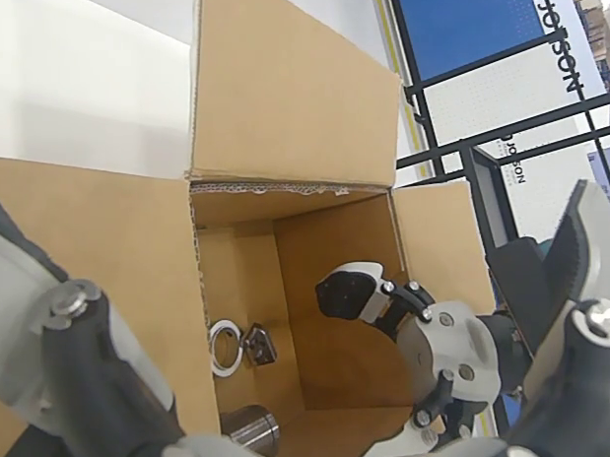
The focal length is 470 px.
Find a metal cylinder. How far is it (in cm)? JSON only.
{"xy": [248, 425], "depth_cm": 38.3}
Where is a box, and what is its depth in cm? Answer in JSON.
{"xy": [270, 126], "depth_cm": 30.8}
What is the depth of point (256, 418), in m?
0.40
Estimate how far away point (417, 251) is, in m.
0.52
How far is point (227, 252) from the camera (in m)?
0.48
